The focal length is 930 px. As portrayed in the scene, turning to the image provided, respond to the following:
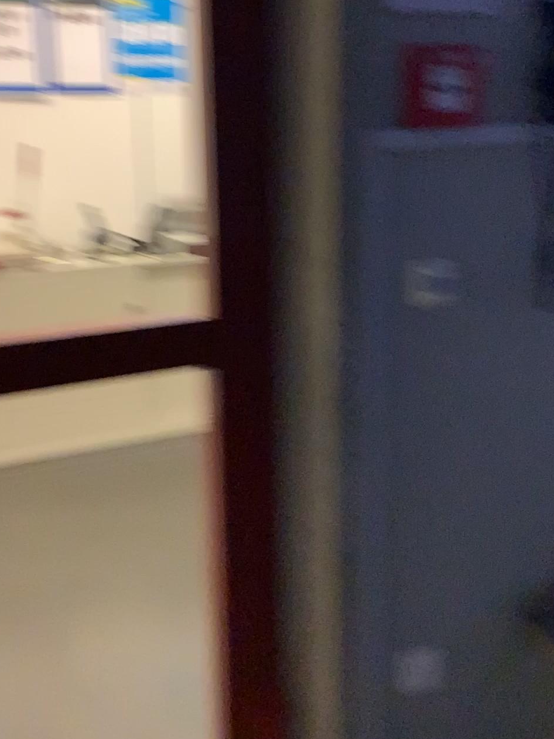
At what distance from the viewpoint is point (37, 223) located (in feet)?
13.3

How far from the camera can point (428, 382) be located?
5.87ft

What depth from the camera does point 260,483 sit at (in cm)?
176

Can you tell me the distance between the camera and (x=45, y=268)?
152 inches

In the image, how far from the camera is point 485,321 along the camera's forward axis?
71.4 inches

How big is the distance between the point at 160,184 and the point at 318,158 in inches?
113

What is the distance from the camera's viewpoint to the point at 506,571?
2009 millimetres

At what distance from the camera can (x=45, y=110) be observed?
156 inches

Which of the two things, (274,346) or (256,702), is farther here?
(256,702)

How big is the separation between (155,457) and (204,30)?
2396 millimetres

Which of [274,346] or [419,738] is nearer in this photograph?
[274,346]

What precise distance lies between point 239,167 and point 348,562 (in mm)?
779

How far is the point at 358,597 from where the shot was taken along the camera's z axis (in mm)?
1848

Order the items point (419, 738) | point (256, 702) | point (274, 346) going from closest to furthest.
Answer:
point (274, 346) < point (256, 702) < point (419, 738)

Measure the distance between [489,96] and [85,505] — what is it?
221 cm

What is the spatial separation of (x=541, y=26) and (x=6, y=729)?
1.93m

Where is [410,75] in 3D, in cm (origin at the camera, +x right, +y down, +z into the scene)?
(23, -51, 157)

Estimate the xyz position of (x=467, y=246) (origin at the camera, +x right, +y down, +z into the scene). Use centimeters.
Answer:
(36, -23, 174)

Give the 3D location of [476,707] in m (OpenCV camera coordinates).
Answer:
(0.44, 0.74, 2.10)

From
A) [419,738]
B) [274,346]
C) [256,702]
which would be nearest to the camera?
[274,346]

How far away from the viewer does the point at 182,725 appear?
2.22 m

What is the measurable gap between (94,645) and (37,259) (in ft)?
6.12
